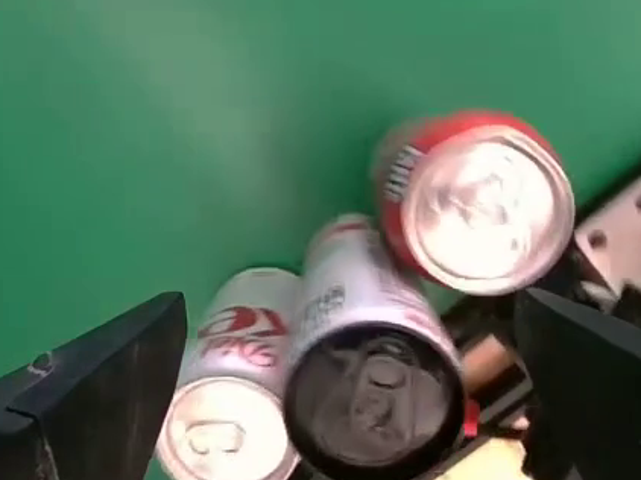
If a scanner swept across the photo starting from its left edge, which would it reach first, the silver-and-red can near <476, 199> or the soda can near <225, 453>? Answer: The soda can.
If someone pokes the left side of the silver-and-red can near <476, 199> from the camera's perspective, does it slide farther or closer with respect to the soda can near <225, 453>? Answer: Farther.
